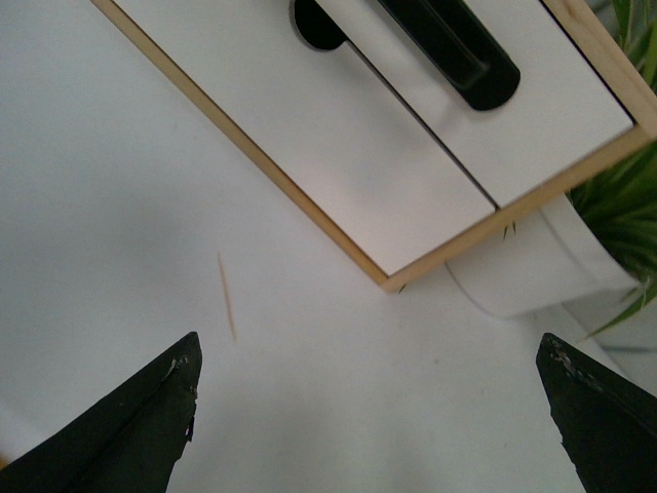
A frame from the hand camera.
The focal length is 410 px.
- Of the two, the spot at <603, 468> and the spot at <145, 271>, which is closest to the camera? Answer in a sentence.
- Looking at the spot at <603, 468> and the spot at <145, 271>, the camera sits closer to the spot at <603, 468>.
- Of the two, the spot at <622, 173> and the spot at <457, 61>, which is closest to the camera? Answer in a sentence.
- Looking at the spot at <622, 173> and the spot at <457, 61>, the camera sits closer to the spot at <457, 61>.
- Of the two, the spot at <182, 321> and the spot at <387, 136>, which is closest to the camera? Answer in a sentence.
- Looking at the spot at <182, 321> and the spot at <387, 136>, the camera sits closer to the spot at <182, 321>.
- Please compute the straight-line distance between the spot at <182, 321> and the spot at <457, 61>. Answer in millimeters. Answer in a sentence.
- A straight line from the spot at <182, 321> to the spot at <457, 61> would be 195 mm long.
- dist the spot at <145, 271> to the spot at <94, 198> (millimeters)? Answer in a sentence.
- The actual distance between the spot at <145, 271> and the spot at <94, 198> is close to 51 mm.
